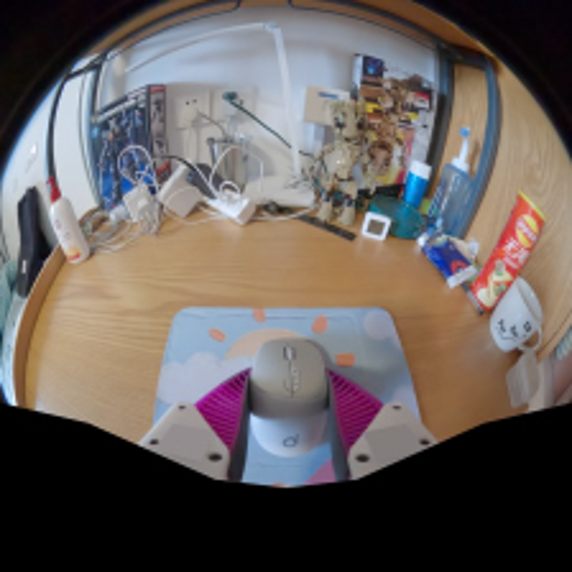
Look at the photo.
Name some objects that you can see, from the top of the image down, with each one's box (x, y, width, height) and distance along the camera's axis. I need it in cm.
white desk lamp: [125, 20, 189, 187], 43.1 cm
robot model figure: [312, 100, 56, 125], 36.8 cm
clear blue bottle: [426, 128, 46, 109], 33.2 cm
blue cylindrical container: [403, 161, 29, 48], 35.8 cm
white power strip: [202, 192, 53, 33], 34.8 cm
small white square clock: [360, 212, 31, 28], 35.2 cm
blue snack package: [421, 237, 57, 52], 29.5 cm
blue mouse pad: [153, 306, 266, 179], 21.6 cm

